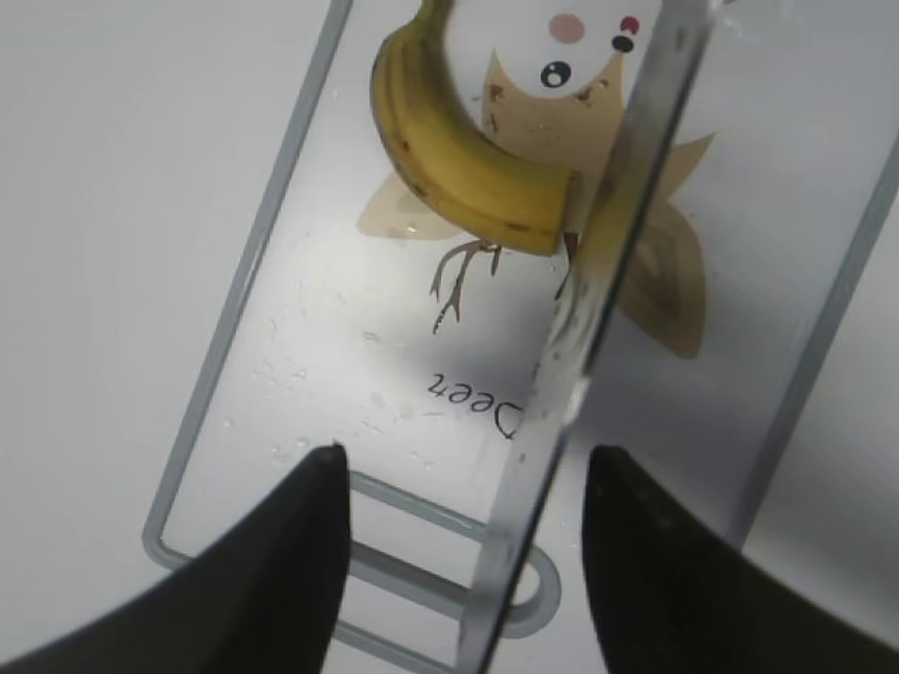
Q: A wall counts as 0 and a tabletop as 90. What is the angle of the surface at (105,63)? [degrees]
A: 90°.
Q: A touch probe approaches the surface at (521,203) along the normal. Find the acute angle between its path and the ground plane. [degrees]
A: 84°.
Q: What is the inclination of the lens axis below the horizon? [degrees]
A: 81°.
